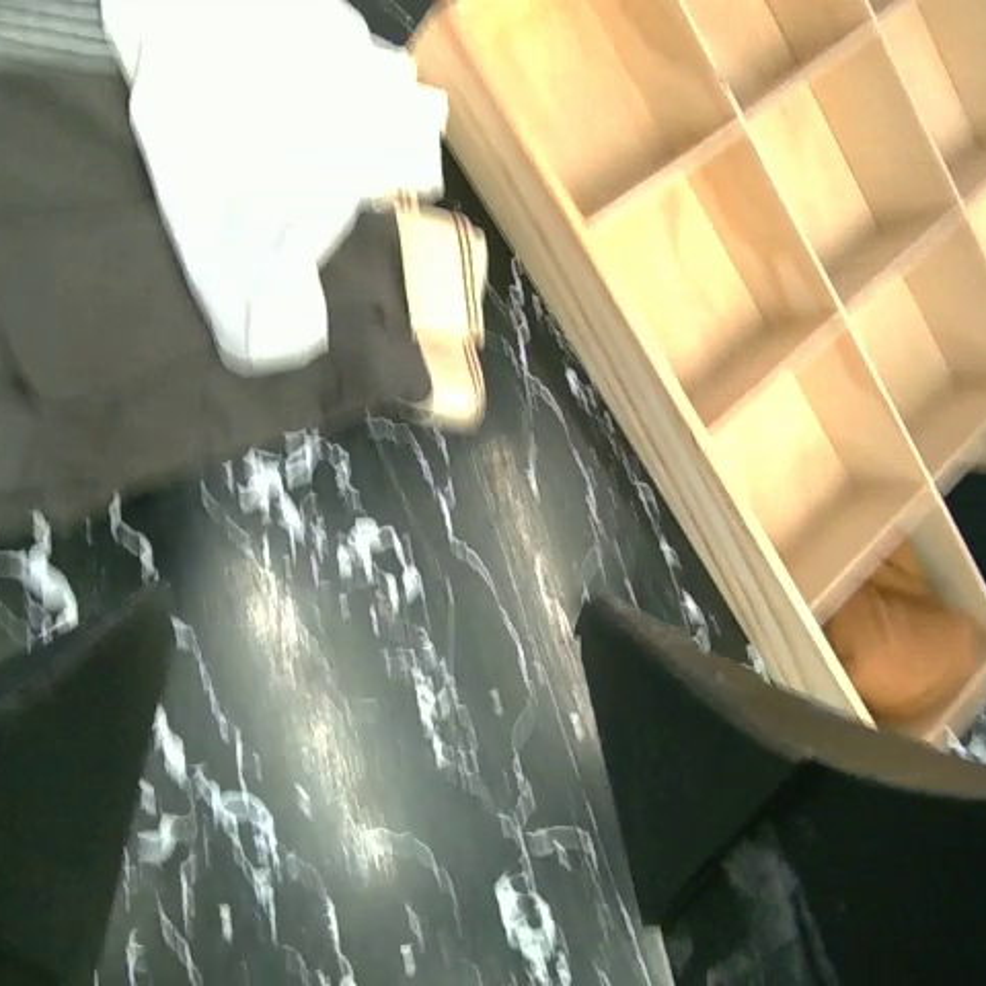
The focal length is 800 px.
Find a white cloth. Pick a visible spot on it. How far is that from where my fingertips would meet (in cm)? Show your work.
Where the fingertips would meet: pixel (376, 604), depth ≈ 14.9 cm
White cloth: pixel (282, 122), depth ≈ 31.0 cm
Ahead = object depth - fingertip depth = 31.0 - 14.9 = 16.1 cm
Right of the fingertips ≈ -3.9 cm
Down from the fingertips ≈ -16.7 cm
Straight-line distance = sqrt(ahead^2 + right^2 + down^2) = sqrt(16.1^2 + (-3.9)^2 + (-16.7)^2) = 23.5 cm
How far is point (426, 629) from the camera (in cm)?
37.6
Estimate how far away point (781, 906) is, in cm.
7.2
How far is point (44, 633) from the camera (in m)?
0.319
